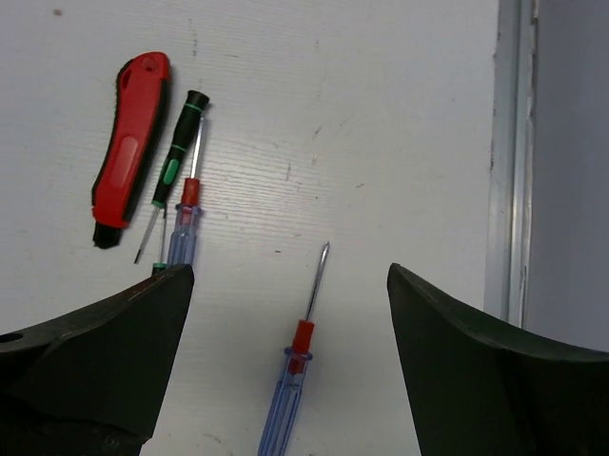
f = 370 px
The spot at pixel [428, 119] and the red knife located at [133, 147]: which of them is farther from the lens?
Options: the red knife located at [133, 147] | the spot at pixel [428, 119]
the spot at pixel [428, 119]
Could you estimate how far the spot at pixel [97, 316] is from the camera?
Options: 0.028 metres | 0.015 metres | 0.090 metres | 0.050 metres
0.090 metres
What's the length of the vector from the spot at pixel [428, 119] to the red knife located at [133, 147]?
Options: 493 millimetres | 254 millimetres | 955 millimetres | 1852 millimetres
254 millimetres
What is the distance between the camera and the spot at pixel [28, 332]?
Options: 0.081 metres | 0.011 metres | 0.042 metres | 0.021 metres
0.081 metres
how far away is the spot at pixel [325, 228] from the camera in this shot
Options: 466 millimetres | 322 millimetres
322 millimetres
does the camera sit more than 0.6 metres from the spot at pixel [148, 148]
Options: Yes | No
No
